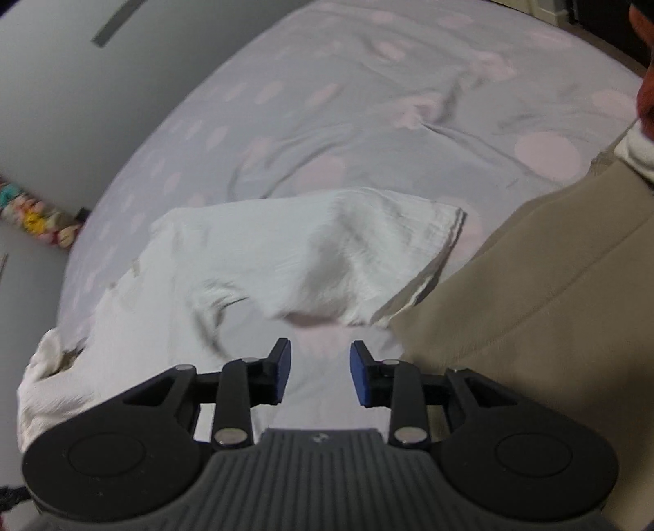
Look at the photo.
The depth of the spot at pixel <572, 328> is 12.2 cm.
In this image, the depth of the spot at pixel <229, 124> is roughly 58.0 cm.
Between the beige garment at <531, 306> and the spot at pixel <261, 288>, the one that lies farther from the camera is the spot at pixel <261, 288>.
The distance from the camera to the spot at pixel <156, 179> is 69.0 cm.
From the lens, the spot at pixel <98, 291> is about 66.9 cm away.
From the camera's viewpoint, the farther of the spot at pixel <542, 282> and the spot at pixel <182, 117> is the spot at pixel <182, 117>.
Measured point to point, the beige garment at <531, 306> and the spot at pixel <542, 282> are 1.7 cm apart.
